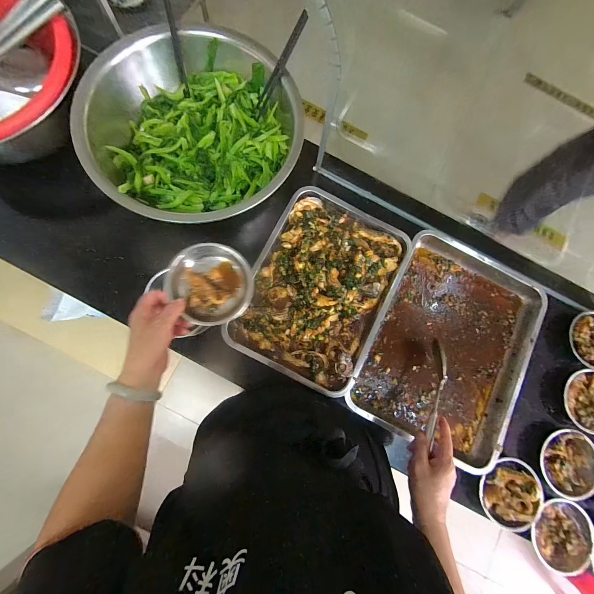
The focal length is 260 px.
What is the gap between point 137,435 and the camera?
357mm

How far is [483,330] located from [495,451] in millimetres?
257

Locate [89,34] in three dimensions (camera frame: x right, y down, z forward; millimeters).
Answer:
(-744, -941, 945)

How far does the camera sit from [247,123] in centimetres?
58.4

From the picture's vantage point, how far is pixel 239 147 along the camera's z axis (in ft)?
1.850

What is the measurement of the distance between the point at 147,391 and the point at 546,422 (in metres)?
0.867

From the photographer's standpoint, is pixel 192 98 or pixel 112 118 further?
pixel 192 98

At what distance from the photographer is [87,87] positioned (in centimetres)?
49.9

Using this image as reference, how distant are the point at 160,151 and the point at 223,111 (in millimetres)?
163

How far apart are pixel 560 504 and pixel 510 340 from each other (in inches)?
14.06

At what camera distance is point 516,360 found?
0.604 m

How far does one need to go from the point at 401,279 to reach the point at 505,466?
1.544 ft

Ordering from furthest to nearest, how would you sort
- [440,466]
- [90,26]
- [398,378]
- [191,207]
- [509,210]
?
[509,210] > [90,26] > [398,378] > [191,207] > [440,466]

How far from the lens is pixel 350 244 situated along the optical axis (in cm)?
60.0

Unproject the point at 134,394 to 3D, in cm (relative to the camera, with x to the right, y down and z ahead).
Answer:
(-22.0, 13.2, 35.8)

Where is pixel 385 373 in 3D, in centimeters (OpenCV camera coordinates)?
(20.0, 17.4, 59.5)

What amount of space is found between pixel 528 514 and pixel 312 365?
0.556 m

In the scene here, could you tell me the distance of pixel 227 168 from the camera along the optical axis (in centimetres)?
54.7

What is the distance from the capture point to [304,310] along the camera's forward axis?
1.830ft

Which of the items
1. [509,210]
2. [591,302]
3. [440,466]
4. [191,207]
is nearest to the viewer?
[440,466]

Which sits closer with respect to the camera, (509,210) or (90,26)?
(90,26)

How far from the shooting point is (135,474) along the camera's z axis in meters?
0.347

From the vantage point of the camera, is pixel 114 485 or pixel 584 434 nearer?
pixel 114 485
